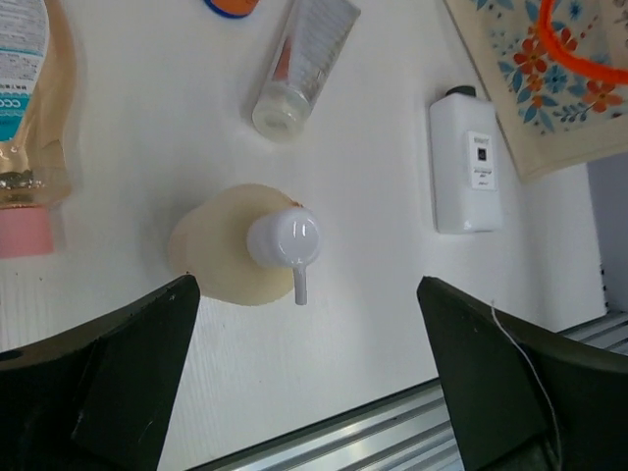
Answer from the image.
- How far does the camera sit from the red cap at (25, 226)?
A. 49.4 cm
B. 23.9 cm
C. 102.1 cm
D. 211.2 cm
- B. 23.9 cm
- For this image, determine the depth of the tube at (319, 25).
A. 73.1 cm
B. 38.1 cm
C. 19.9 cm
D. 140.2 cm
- B. 38.1 cm
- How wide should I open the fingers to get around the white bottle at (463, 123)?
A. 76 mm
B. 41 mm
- A. 76 mm
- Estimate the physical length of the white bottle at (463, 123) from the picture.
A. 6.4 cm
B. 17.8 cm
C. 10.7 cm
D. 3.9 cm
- B. 17.8 cm
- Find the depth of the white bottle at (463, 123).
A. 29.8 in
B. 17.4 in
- B. 17.4 in
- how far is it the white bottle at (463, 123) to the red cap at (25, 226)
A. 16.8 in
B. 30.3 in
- A. 16.8 in
